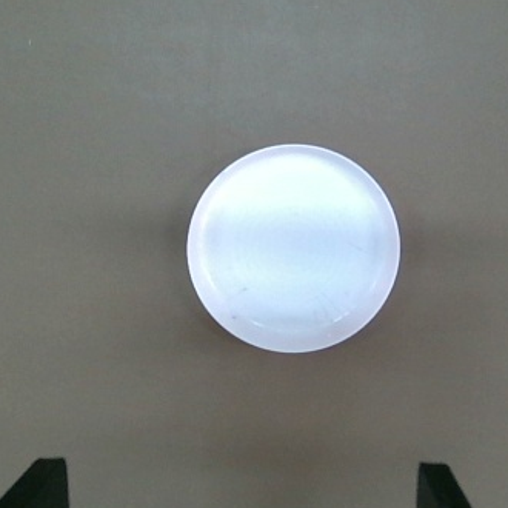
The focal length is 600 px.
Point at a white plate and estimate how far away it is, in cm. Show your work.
Pixel: (291, 234)
Edge pixels: (188, 248), (399, 248)
Apparent size = 399 - 188 = 211 px
Real size ≈ 18.4 cm
Depth = focal length × real size / apparent size = 600 × 18.4 / 211 = 52.3 cm
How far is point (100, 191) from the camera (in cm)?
52.2
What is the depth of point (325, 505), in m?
0.592
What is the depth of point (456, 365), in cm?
56.1
